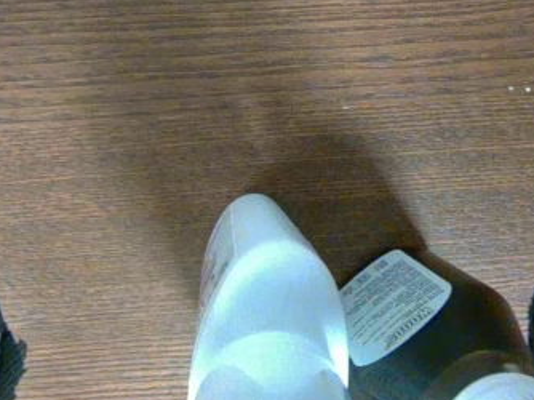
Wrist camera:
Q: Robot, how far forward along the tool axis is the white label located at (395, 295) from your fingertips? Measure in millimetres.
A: Roughly 55 millimetres ahead of the tips.
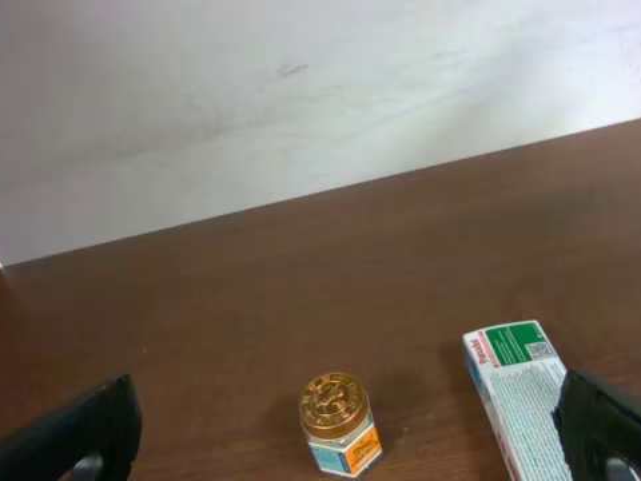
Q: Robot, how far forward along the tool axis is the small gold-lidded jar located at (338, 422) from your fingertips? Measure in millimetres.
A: Roughly 96 millimetres ahead of the tips.
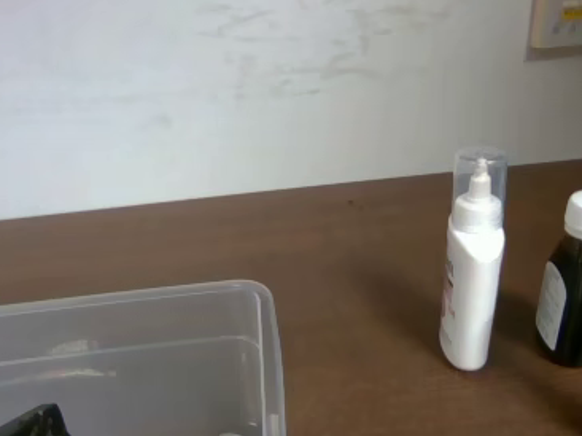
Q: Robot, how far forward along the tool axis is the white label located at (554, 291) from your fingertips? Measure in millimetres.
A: Roughly 212 millimetres ahead of the tips.
